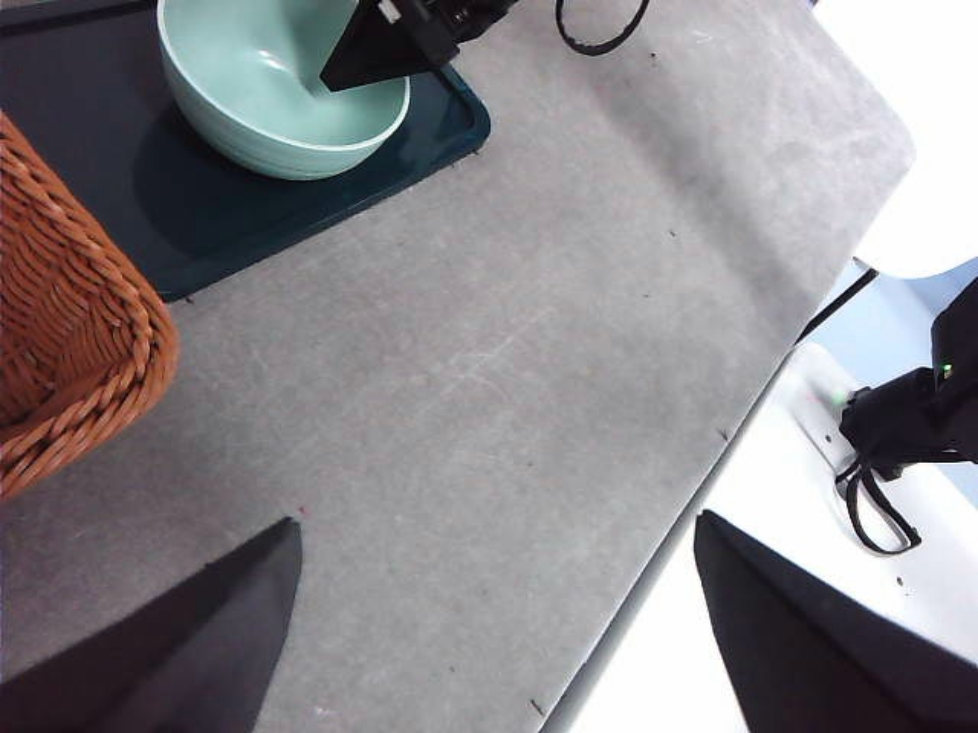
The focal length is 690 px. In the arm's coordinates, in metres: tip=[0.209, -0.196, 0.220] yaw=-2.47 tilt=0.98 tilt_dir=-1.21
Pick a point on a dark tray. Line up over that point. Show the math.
Dark tray: at (191, 217)
Spot straight below the gripper: (295, 683)
Offset right in the image ≈ -0.083 m
Offset up in the image ≈ 0.200 m
Image right, in the arm's axes = (cos(yaw), sin(yaw)) = (cos(-2.47), sin(-2.47)) = (-0.783, -0.622)
Image up, in the arm's axes = (-sin(yaw), cos(yaw)) = (0.622, -0.783)
Move = offset right × image right + offset up × image up = -0.083 × (-0.783, -0.622) + 0.200 × (0.622, -0.783) = (0.189, -0.105) m
Target = tip + move = (0.209, -0.196) + (0.189, -0.105) = (0.398, -0.301) m
Distance to move = √(0.189² + (-0.105)²) = 0.216 m
Lined up already (within 0.02 m)? 0.216 ≥ 0.02, so no
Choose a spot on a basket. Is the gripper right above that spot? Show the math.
Basket: at (86, 329)
Spot straight below the gripper: (295, 683)
Offset right in the image ≈ -0.101 m
Offset up in the image ≈ 0.107 m
Image right, in the arm's axes = (cos(yaw), sin(yaw)) = (cos(-2.47), sin(-2.47)) = (-0.783, -0.622)
Image up, in the arm's axes = (-sin(yaw), cos(yaw)) = (0.622, -0.783)
Move = offset right × image right + offset up × image up = -0.101 × (-0.783, -0.622) + 0.107 × (0.622, -0.783) = (0.146, -0.021) m
Target = tip + move = (0.209, -0.196) + (0.146, -0.021) = (0.355, -0.217) m
Distance to move = √(0.146² + (-0.021)²) = 0.148 m
Lined up (within 0.02 m)? 0.148 ≥ 0.02, so no
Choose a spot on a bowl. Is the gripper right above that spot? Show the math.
Bowl: at (242, 60)
Spot straight below the gripper: (295, 683)
Offset right in the image ≈ -0.081 m
Offset up in the image ≈ 0.307 m
Image right, in the arm's axes = (cos(yaw), sin(yaw)) = (cos(-2.47), sin(-2.47)) = (-0.783, -0.622)
Image up, in the arm's axes = (-sin(yaw), cos(yaw)) = (0.622, -0.783)
Move = offset right × image right + offset up × image up = -0.081 × (-0.783, -0.622) + 0.307 × (0.622, -0.783) = (0.254, -0.190) m
Target = tip + move = (0.209, -0.196) + (0.254, -0.190) = (0.463, -0.386) m
Distance to move = √(0.254² + (-0.190)²) = 0.317 m
Lined up (within 0.02 m)? 0.317 ≥ 0.02, so no
